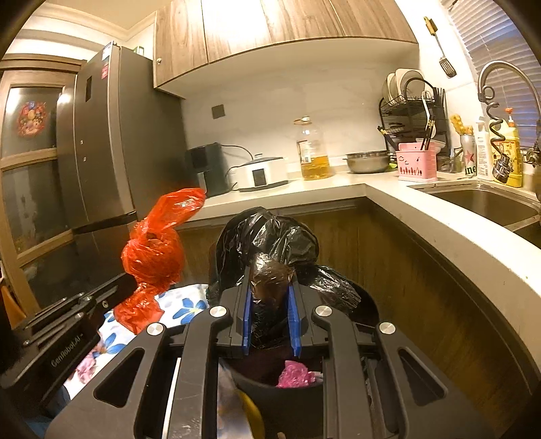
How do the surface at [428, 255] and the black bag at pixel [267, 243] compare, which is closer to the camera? The black bag at pixel [267, 243].
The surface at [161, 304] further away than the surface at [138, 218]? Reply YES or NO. NO.
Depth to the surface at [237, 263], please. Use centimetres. 11.4 centimetres.
